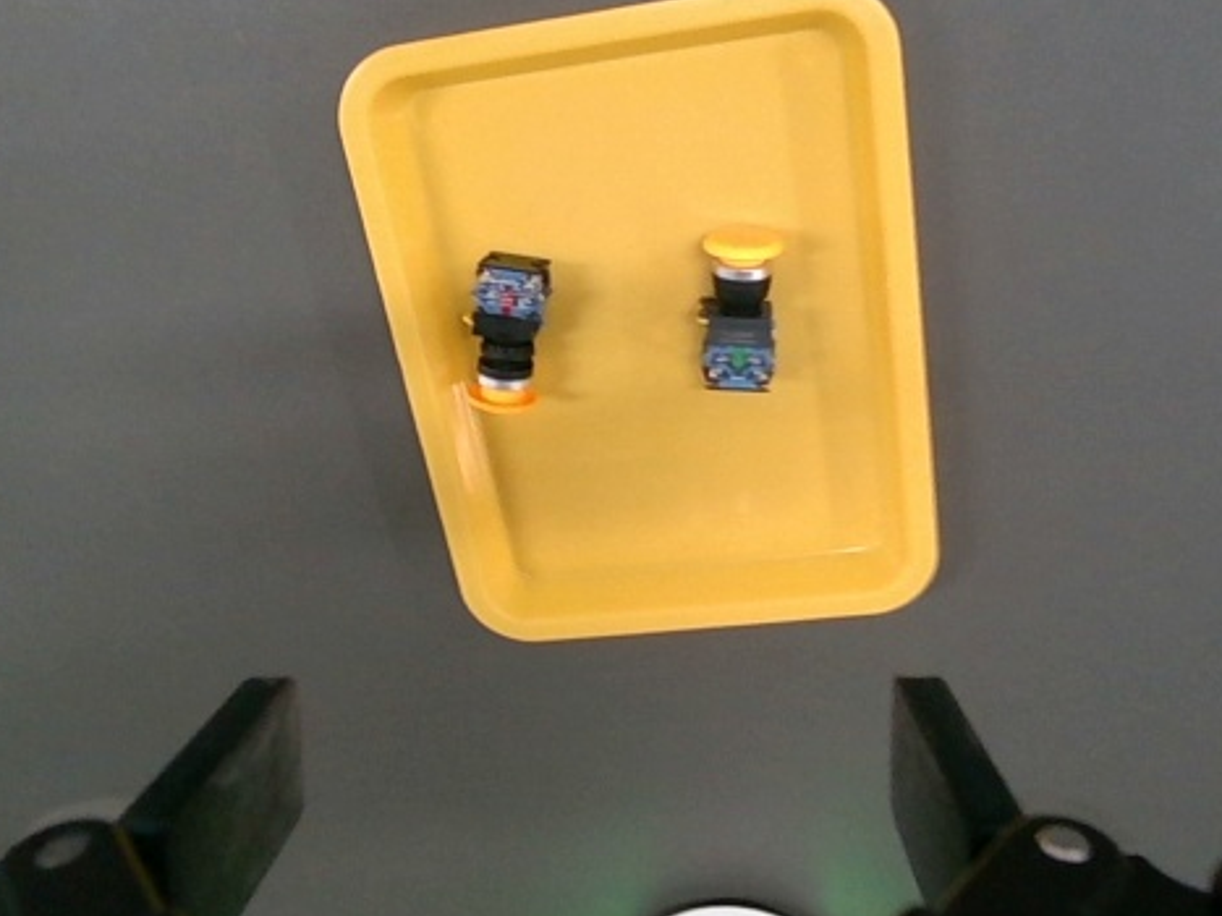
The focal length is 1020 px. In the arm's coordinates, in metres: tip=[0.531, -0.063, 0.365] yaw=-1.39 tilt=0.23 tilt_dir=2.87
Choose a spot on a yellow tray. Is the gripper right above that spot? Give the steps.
Yellow tray: at (639, 503)
Spot straight below the gripper: (689, 241)
Offset right in the picture ≈ -0.027 m
Offset up in the picture ≈ -0.153 m
Picture right, in the arm's axes = (cos(yaw), sin(yaw)) = (cos(-1.39), sin(-1.39)) = (0.180, -0.984)
Picture up, in the arm's axes = (-sin(yaw), cos(yaw)) = (0.984, 0.180)
Move = offset right × picture right + offset up × picture up = -0.027 × (0.180, -0.984) + (-0.153) × (0.984, 0.180) = (-0.155, -0.001) m
New position = tip + move = (0.531, -0.063) + (-0.155, -0.001) = (0.376, -0.064) m
Distance to move = √((-0.155)² + (-0.001)²) = 0.155 m
Lined up (within 0.02 m)? 0.155 ≥ 0.02, so no
